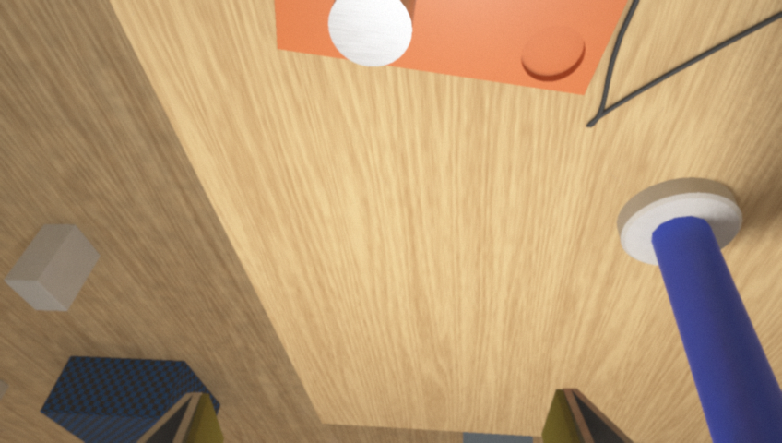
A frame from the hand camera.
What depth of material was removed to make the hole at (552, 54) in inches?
0.3
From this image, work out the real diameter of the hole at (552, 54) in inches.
1.5
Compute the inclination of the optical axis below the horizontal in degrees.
42
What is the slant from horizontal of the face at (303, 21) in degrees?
0
